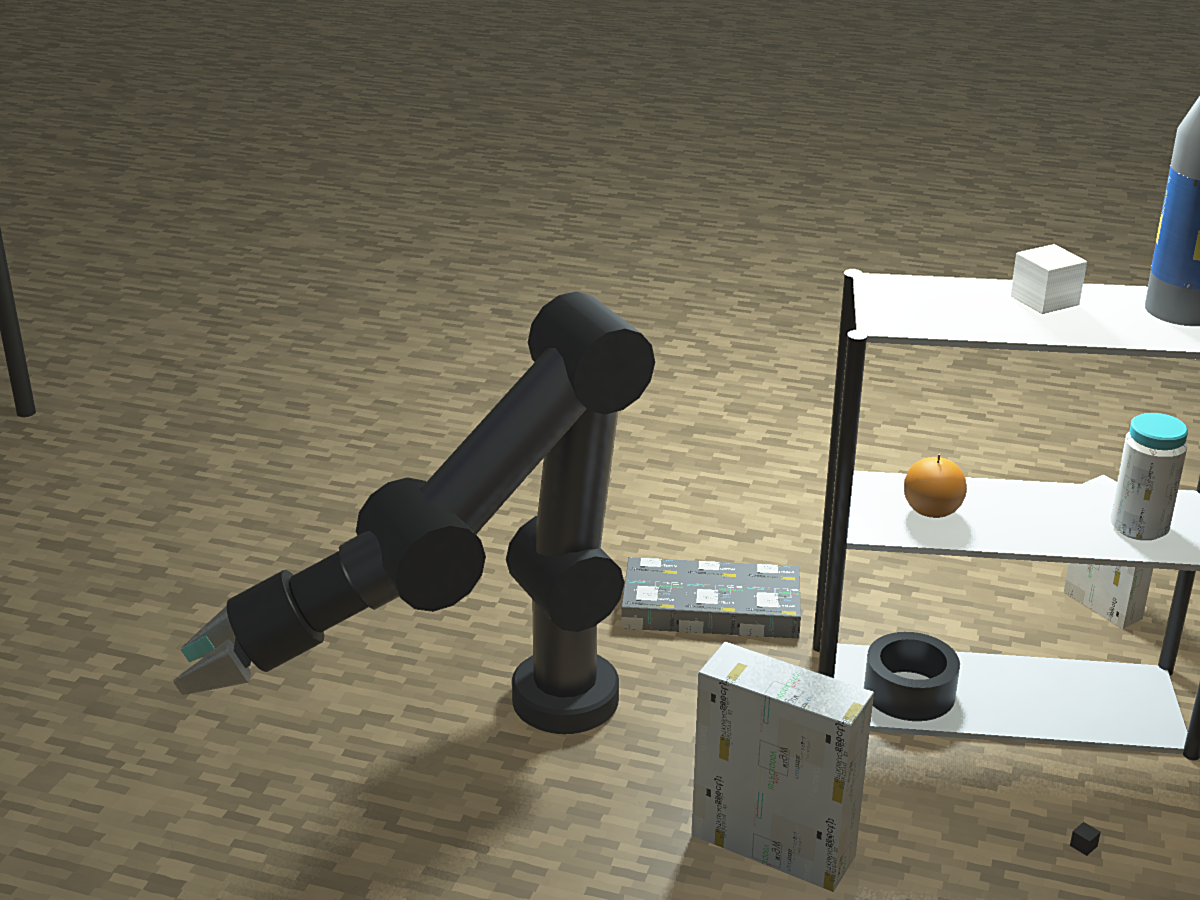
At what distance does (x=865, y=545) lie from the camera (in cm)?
170.1

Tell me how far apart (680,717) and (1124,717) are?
504 mm

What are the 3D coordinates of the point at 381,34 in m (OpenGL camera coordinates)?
(-0.583, 1.109, -4.305)

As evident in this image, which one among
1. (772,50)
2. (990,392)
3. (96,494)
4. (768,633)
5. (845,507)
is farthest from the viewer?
(772,50)

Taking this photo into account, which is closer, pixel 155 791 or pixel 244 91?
pixel 155 791

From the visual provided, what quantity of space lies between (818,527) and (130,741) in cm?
93.7

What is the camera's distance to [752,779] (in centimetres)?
159.6

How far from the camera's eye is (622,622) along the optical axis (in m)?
1.985

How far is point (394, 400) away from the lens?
8.225 feet

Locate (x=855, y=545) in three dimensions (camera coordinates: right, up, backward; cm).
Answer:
(27.0, -10.1, -170.3)

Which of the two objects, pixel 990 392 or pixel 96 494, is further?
pixel 990 392

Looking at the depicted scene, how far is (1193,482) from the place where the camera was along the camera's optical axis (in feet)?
7.550

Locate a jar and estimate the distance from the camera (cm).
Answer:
(1149, 476), 166.4 cm

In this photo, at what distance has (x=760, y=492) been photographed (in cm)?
227.3

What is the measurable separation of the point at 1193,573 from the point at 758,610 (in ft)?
1.652

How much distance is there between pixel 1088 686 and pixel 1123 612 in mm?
147

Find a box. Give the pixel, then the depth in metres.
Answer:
[780,764], 1.568 metres

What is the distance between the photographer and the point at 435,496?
1561 mm

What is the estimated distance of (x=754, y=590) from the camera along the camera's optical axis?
200.4 cm
